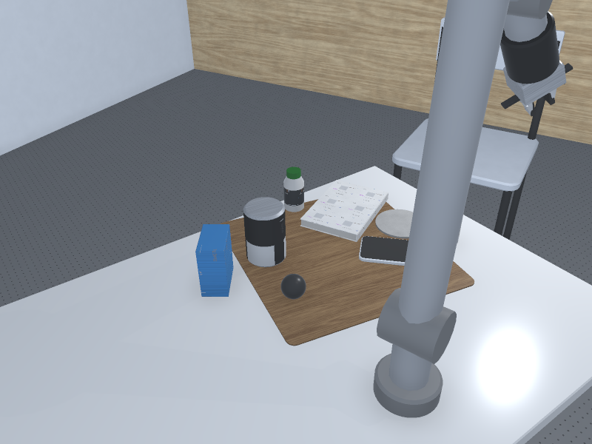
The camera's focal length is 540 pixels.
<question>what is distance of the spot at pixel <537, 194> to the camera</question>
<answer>2587 mm</answer>
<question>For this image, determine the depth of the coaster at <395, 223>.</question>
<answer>1104 mm</answer>
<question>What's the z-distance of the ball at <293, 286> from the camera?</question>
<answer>895 mm</answer>
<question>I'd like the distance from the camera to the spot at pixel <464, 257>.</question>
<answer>1016 mm</answer>
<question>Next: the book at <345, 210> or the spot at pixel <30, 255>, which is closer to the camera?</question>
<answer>the book at <345, 210></answer>
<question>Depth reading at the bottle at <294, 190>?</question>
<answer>1120 mm</answer>
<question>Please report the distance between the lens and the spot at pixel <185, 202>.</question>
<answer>2559 mm</answer>
